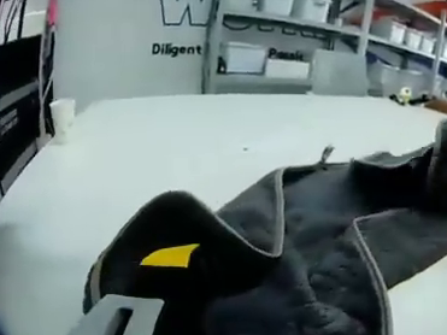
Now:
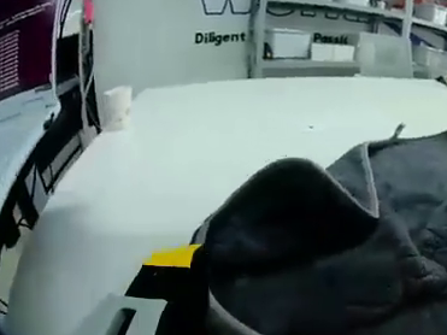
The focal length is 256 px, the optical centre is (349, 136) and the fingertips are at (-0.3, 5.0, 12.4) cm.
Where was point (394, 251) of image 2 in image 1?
[291, 296]
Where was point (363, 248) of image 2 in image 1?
[261, 291]
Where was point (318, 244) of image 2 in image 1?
[217, 283]
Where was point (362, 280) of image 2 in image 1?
[256, 325]
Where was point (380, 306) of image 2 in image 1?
out of view
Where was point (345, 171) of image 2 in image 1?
[257, 199]
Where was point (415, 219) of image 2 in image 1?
[313, 261]
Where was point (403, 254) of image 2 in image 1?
[300, 300]
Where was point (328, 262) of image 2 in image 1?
[225, 304]
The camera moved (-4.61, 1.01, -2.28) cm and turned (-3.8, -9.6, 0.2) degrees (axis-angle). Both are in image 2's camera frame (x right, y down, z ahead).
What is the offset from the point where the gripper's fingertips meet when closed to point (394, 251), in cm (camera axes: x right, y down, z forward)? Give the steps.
In image 1: (291, 296)
Lens distortion: too large to triangulate
Depth ≈ 17.7 cm
Right of the camera ≈ 3.4 cm
Down from the camera ≈ 8.6 cm
From the fingertips = (right, down, depth) - fingertips = (3.4, 8.6, 17.7) - (-0.3, 5.0, 12.4) = (3.7, 3.6, 5.3) cm
Between the fingers? no
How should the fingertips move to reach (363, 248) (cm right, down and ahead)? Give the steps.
In image 1: (261, 291)
Lens distortion: too large to triangulate
Depth ≈ 19.0 cm
Right of the camera ≈ 1.1 cm
Down from the camera ≈ 8.9 cm
From the fingertips = (right, down, depth) - fingertips = (1.1, 8.9, 19.0) - (-0.3, 5.0, 12.4) = (1.4, 3.9, 6.6) cm
Between the fingers? no
